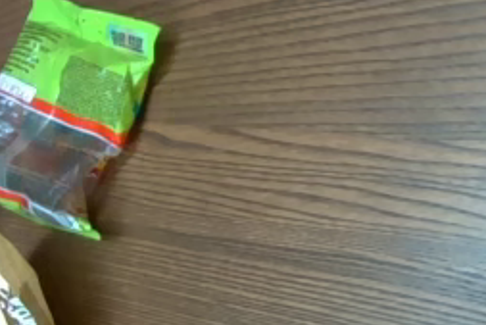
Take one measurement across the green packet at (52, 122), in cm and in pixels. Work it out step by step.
Physical size ≈ 15.2 cm
Endpoints: (24, 213), (89, 10)
Size in pixels = √((89 − 24)² + (213 − 10)²) = 213 px
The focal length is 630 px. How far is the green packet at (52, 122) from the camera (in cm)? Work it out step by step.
Distance = focal length × physical size / size in pixels = 630 × 15.2 / 213 = 45.0 cm
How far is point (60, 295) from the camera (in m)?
0.463
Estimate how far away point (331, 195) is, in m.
0.385
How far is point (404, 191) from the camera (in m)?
0.367
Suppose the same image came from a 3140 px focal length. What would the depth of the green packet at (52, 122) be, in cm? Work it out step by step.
Distance = focal length × physical size / size in pixels = 3140 × 15.2 / 213 = 224.1 cm
